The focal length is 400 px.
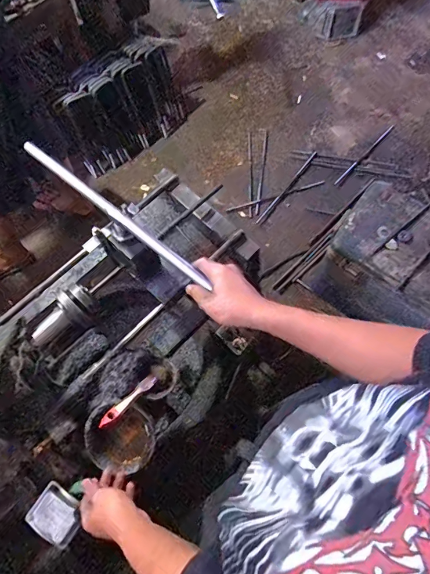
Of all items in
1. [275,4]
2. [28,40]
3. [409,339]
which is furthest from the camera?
[275,4]

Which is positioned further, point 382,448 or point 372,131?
point 372,131

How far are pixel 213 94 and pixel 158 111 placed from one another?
32.5 cm

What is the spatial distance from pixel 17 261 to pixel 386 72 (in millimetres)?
1919

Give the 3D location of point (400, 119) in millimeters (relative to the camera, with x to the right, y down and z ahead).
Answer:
(836, -754, 1737)

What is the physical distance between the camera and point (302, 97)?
5.948 ft

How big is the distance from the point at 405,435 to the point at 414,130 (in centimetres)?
179.9

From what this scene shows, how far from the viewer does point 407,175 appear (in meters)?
1.718

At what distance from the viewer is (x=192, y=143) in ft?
5.934

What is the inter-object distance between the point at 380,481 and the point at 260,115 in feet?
6.208

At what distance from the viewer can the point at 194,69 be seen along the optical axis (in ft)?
6.045

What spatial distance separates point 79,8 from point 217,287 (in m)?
1.452

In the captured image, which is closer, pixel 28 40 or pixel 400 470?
pixel 400 470

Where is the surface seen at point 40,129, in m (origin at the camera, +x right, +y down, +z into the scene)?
(-0.707, -0.641, 1.559)

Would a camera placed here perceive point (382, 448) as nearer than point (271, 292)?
Yes

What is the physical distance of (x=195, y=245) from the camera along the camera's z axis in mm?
907

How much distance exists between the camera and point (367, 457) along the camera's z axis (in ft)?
1.098

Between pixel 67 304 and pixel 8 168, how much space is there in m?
1.082

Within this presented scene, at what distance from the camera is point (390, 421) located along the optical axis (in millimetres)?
342

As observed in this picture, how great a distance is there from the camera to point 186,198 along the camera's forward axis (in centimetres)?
87.3

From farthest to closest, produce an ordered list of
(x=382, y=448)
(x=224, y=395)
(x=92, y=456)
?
1. (x=224, y=395)
2. (x=92, y=456)
3. (x=382, y=448)

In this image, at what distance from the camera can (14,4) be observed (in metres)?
1.242

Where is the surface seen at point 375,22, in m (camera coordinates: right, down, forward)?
(0.879, -1.452, 2.074)
